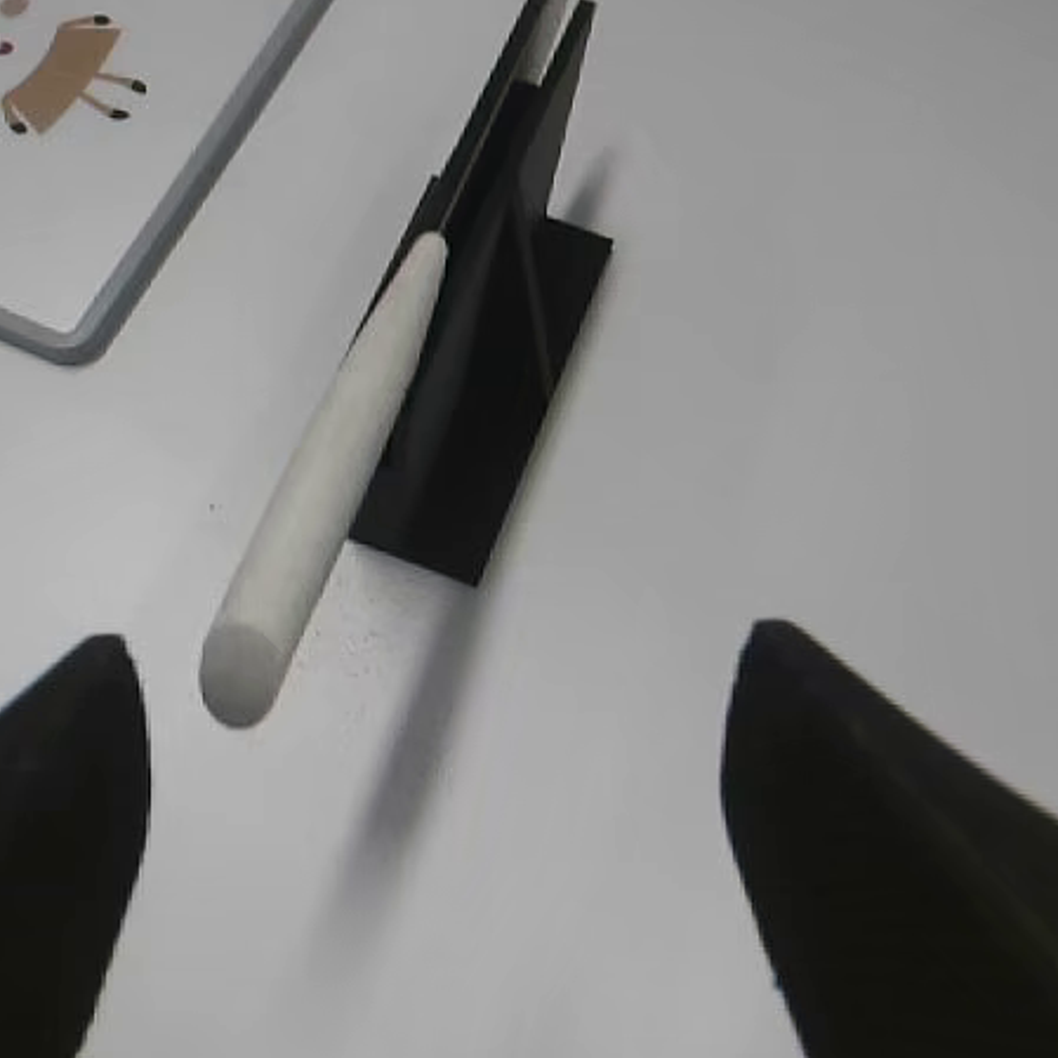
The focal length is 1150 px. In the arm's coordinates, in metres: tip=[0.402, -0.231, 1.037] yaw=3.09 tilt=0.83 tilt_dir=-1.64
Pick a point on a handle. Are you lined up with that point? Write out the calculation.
Handle: at (326, 488)
Going straight down, the gripper lands at: (410, 890)
Offset right in the image ≈ -0.021 m
Offset up in the image ≈ 0.074 m
Image right, in the arm's axes = (cos(yaw), sin(yaw)) = (cos(3.09), sin(3.09)) = (-0.999, 0.052)
Image up, in the arm's axes = (-sin(yaw), cos(yaw)) = (-0.052, -0.999)
Move = offset right × image right + offset up × image up = -0.021 × (-0.999, 0.052) + 0.074 × (-0.052, -0.999) = (0.017, -0.075) m
New position = tip + move = (0.402, -0.231) + (0.017, -0.075) = (0.419, -0.306) m
Length of the move = √(0.017² + (-0.075)²) = 0.077 m
Lined up (within 0.02 m)? 0.077 ≥ 0.02, so no
